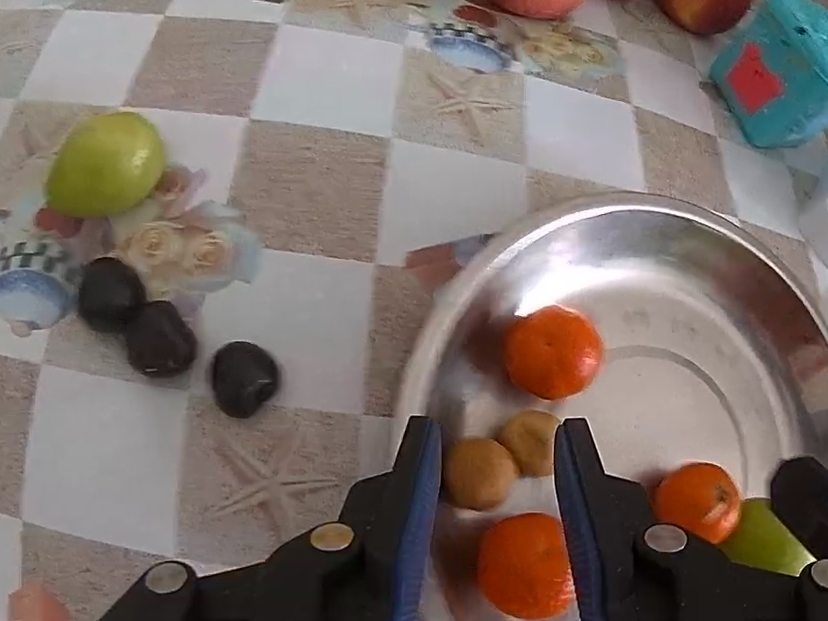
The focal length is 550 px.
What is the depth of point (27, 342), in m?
0.16
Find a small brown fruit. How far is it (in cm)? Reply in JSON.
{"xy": [529, 434], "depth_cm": 19.8}
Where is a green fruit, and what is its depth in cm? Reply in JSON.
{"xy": [108, 166], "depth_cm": 17.0}
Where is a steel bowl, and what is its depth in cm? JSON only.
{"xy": [724, 366], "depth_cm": 26.0}
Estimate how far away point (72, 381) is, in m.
0.17
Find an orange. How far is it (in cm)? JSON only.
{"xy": [524, 573], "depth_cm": 16.7}
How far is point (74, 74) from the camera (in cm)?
20.5
